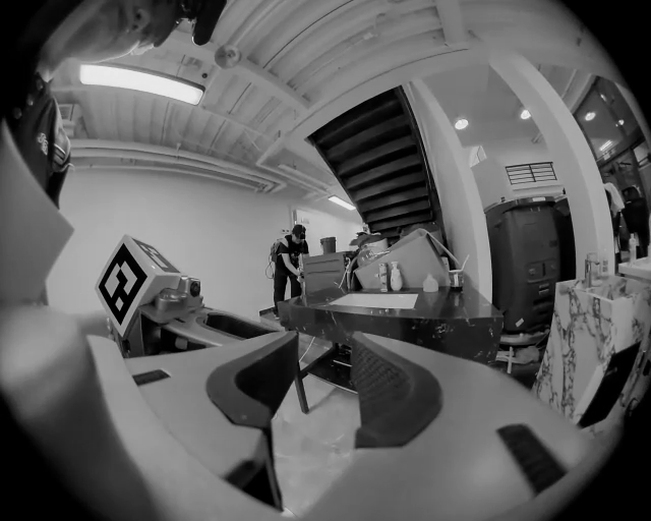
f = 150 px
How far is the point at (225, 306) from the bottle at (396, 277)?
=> Around 2.35 metres
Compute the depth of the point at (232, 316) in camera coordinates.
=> Around 0.17 metres
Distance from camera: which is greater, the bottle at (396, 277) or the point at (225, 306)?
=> The point at (225, 306)
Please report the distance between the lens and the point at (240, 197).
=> Around 2.41 metres
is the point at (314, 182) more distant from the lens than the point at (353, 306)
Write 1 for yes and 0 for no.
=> 1
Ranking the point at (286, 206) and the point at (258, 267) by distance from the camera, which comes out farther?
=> The point at (286, 206)
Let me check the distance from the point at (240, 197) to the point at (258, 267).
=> Around 1.27 metres
